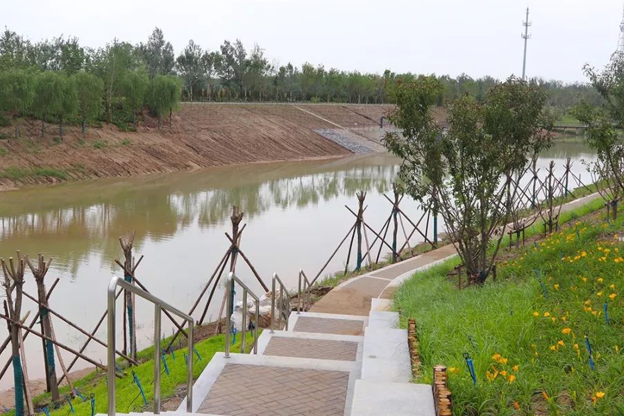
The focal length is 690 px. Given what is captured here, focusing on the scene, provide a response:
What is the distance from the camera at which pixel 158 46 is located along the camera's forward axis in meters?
77.7

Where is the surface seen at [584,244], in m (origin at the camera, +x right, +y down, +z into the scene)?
(3.89, 0.52, 9.94)

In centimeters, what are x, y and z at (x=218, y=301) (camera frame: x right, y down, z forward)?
(-194, 195, 1435)

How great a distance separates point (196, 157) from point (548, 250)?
35768mm

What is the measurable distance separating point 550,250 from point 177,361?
5.61 metres

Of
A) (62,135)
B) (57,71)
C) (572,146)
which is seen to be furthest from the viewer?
(572,146)

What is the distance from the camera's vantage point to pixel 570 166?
94.4ft

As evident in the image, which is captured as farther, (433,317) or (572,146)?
(572,146)

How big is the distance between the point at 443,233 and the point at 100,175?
2139 centimetres

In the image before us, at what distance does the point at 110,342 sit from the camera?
4009 millimetres

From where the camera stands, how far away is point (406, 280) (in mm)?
12565

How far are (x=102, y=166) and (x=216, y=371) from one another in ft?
108

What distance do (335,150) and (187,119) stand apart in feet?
41.0

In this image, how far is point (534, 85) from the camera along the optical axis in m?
10.3

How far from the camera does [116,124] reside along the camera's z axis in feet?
147

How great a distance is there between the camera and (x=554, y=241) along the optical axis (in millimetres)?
11224

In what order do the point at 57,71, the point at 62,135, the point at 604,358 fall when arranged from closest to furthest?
the point at 604,358 → the point at 62,135 → the point at 57,71

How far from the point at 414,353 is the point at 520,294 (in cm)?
243

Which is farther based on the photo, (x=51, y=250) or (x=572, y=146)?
(x=572, y=146)

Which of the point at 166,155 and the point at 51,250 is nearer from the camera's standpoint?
the point at 51,250

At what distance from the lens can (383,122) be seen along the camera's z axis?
2855 inches

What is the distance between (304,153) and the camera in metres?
52.8

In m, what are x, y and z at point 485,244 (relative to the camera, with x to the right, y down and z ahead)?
(2.57, 0.55, 10.30)
